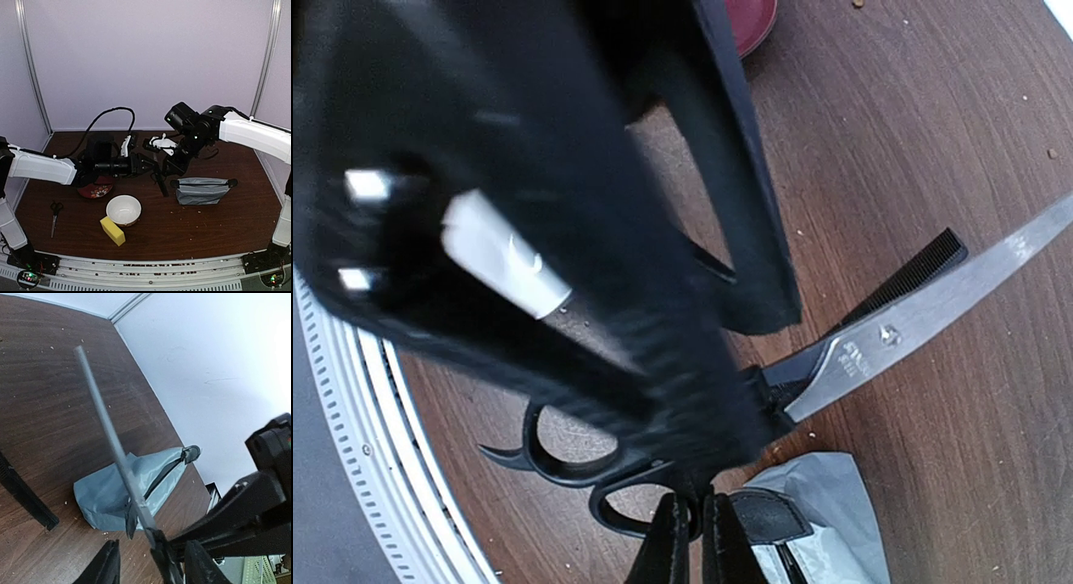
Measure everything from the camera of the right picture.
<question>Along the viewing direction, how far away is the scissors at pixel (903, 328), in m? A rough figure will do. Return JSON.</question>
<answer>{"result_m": 0.07}</answer>
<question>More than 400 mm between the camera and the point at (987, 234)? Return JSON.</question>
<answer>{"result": false}</answer>
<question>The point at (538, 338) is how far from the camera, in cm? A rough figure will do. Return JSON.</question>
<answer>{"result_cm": 6}</answer>
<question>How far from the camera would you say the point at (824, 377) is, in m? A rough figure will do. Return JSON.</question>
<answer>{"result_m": 0.08}</answer>
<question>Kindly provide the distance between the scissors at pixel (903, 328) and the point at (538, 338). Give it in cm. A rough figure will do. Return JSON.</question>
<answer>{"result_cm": 7}</answer>
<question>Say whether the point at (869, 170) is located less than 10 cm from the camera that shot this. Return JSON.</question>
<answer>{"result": false}</answer>
